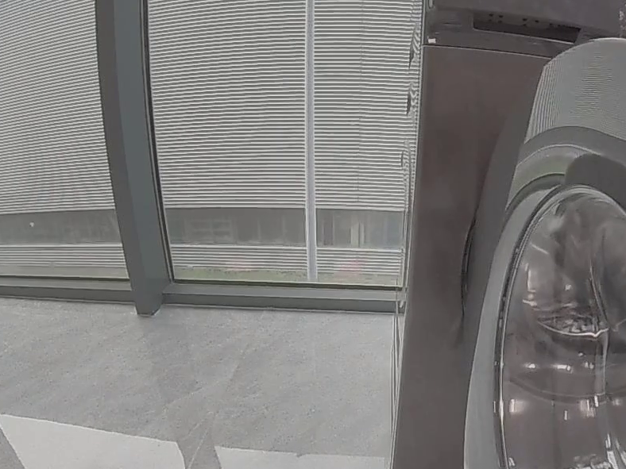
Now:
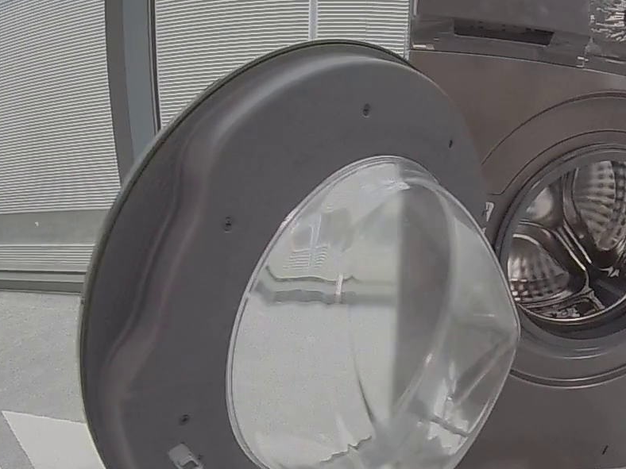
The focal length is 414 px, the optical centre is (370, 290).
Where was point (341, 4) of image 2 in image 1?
[338, 4]
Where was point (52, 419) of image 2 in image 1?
[47, 427]
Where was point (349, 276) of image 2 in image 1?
moved
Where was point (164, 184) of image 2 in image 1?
moved
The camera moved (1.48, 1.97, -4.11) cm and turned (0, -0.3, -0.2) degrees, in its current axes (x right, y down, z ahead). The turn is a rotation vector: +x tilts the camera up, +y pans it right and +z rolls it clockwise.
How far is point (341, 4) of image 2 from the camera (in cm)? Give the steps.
Match in image 1: (338, 4)
Lens distortion: too large to triangulate
Depth by eye: about 103.4 cm
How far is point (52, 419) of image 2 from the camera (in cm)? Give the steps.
Match in image 1: (47, 427)
Lens distortion: too large to triangulate
Depth by eye: about 81.2 cm
